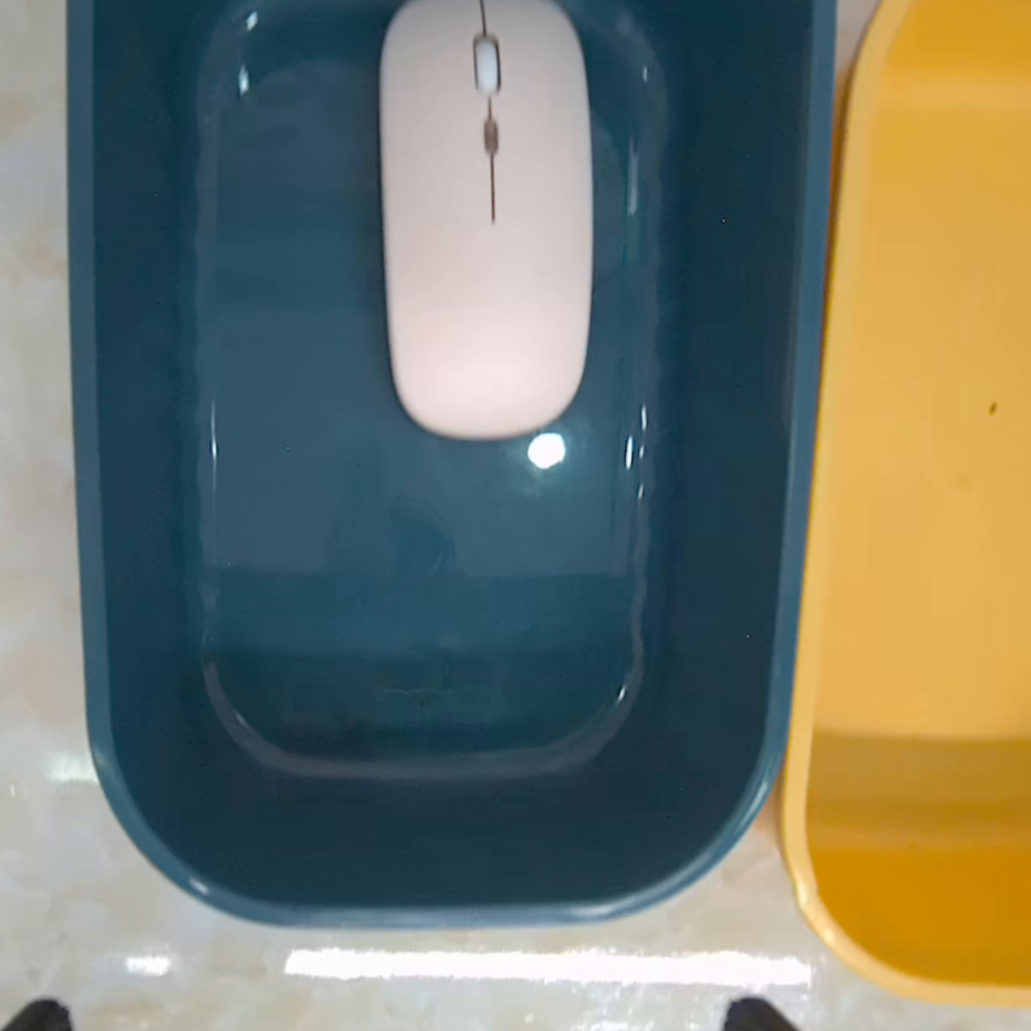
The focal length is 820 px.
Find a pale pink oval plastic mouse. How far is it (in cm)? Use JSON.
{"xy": [482, 55], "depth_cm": 20.9}
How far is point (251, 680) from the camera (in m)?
0.247
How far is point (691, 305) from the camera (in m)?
0.227
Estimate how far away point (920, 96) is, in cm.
23.5
